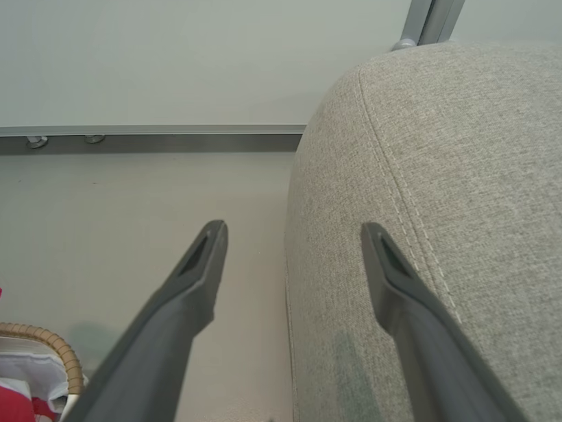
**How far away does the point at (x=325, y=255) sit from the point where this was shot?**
20.6 cm

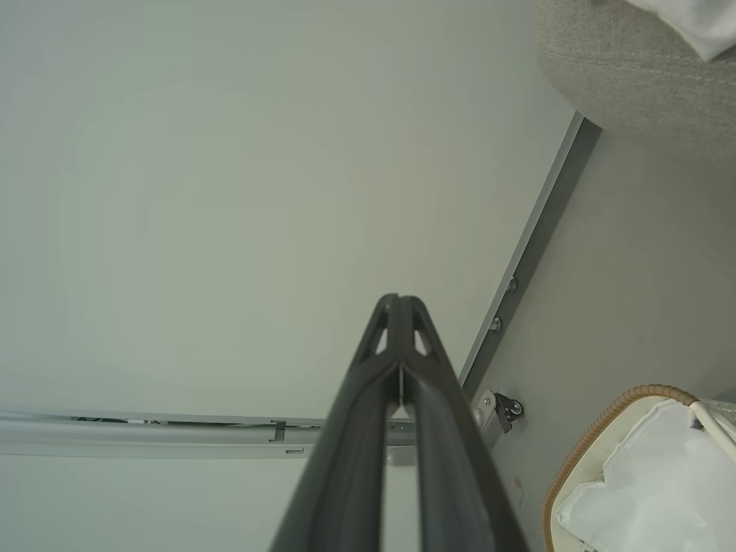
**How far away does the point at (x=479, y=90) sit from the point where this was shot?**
57.5 cm

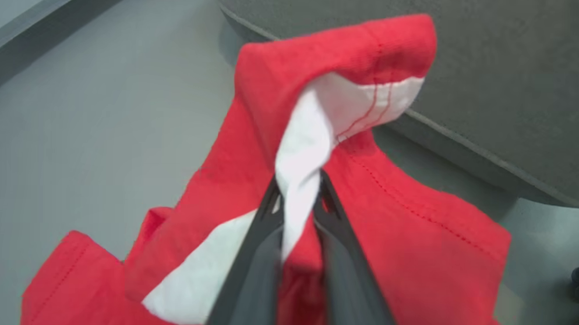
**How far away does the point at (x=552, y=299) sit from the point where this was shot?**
36.2 cm

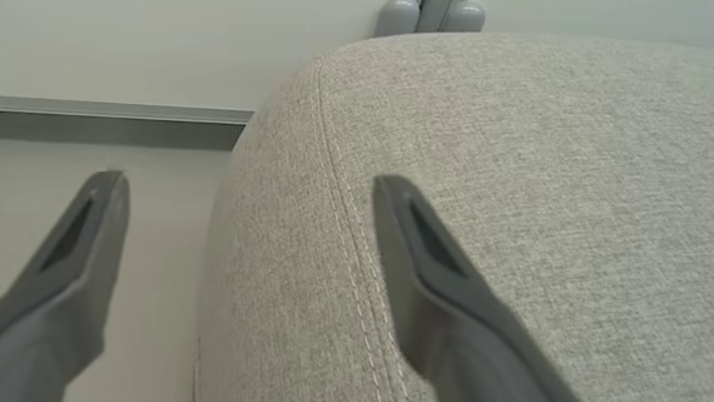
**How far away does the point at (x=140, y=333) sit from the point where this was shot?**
54.9 cm

